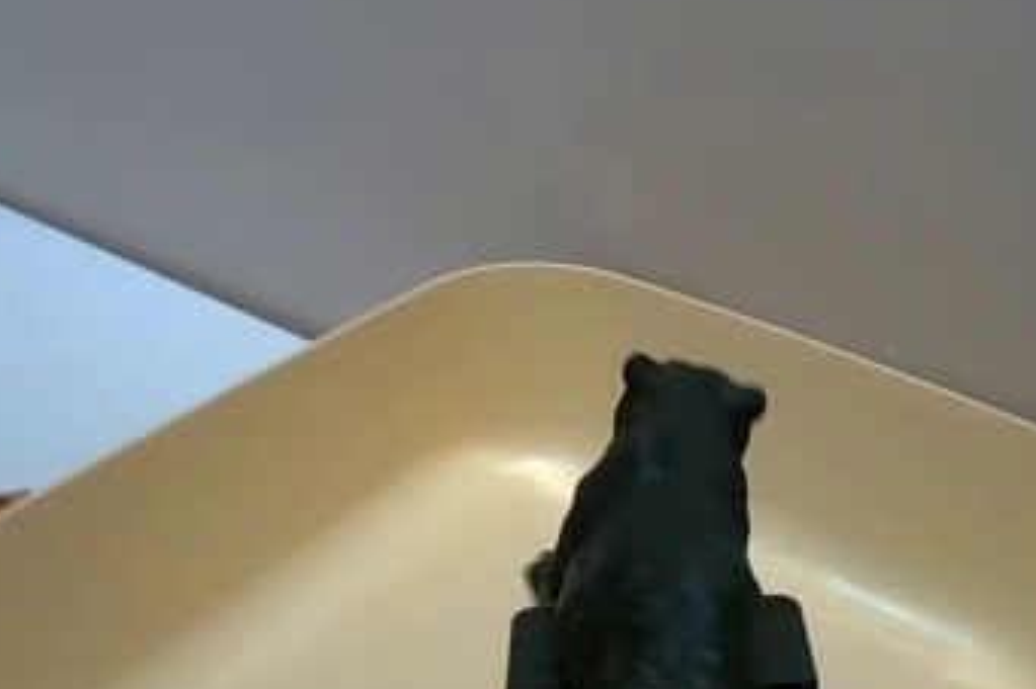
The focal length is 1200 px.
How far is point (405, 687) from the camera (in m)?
0.354
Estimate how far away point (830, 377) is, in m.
0.378
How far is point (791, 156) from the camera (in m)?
0.368
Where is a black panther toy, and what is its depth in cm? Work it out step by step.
Pixel: (669, 523)
Endpoints: (556, 625), (753, 616)
Apparent size = √((753 − 556)² + (625 − 616)²) = 197 px
Real size ≈ 2.6 cm
Distance = focal length × real size ÷ apparent size = 1200 × 2.6 ÷ 197 = 15.8 cm
